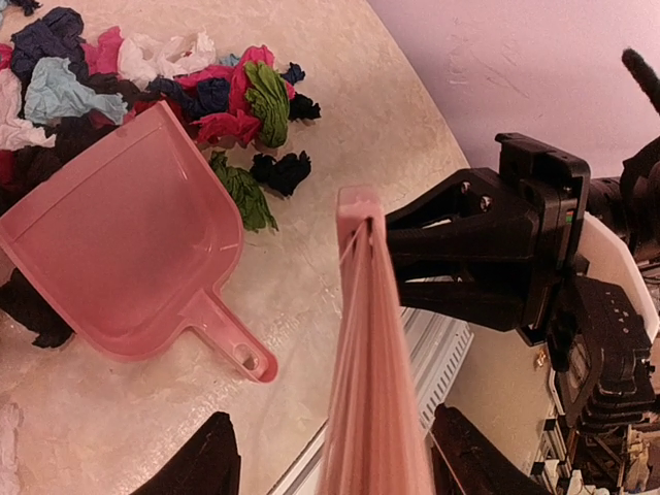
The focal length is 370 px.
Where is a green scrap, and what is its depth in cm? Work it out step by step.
Pixel: (241, 186)
Opposite edges: (221, 152), (263, 227)
Apparent span = sqrt((263 - 221)^2 + (227 - 152)^2) = 86 px
Actual span ≈ 7.2 cm
Depth = focal length * actual span / apparent span = 370 * 7.2 / 86 = 31.0 cm
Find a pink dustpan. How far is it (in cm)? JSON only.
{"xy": [127, 239], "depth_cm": 21.6}
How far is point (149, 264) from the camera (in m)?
0.23
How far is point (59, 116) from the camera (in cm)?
17.9
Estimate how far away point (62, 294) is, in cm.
17.2
